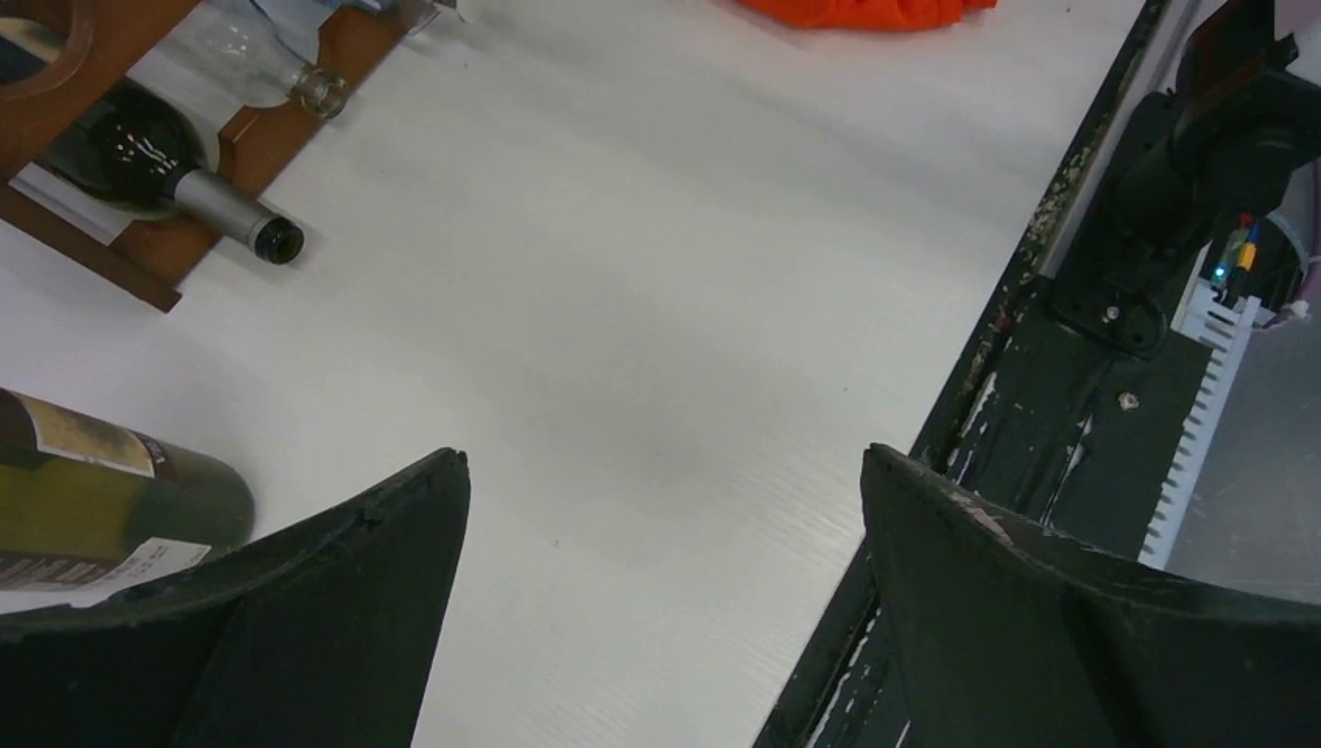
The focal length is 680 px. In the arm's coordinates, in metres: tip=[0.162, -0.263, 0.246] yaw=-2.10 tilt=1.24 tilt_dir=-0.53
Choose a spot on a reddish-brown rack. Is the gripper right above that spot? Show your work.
Reddish-brown rack: at (158, 253)
Spot straight below the gripper: (672, 561)
Gap right in the image ≈ -0.306 m
Gap up in the image ≈ 0.177 m
Image right, in the arm's axes = (cos(yaw), sin(yaw)) = (cos(-2.10), sin(-2.10)) = (-0.505, -0.863)
Image up, in the arm's axes = (-sin(yaw), cos(yaw)) = (0.863, -0.505)
Move = gap right × image right + gap up × image up = -0.306 × (-0.505, -0.863) + 0.177 × (0.863, -0.505) = (0.307, 0.175) m
Goal = tip + move = (0.162, -0.263) + (0.307, 0.175) = (0.469, -0.088) m
Length of the move = √(0.307² + 0.175²) = 0.353 m
Lined up (within 0.02 m)? 0.353 ≥ 0.02, so no
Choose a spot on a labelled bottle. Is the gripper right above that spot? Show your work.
Labelled bottle: at (221, 42)
Spot straight below the gripper: (672, 561)
Gap right in the image ≈ -0.278 m
Gap up in the image ≈ 0.310 m
Image right, in the arm's axes = (cos(yaw), sin(yaw)) = (cos(-2.10), sin(-2.10)) = (-0.505, -0.863)
Image up, in the arm's axes = (-sin(yaw), cos(yaw)) = (0.863, -0.505)
Move = gap right × image right + gap up × image up = -0.278 × (-0.505, -0.863) + 0.310 × (0.863, -0.505) = (0.408, 0.083) m
Goal = tip + move = (0.162, -0.263) + (0.408, 0.083) = (0.570, -0.180) m
Length of the move = √(0.408² + 0.083²) = 0.416 m
Lined up (within 0.02 m)? 0.416 ≥ 0.02, so no
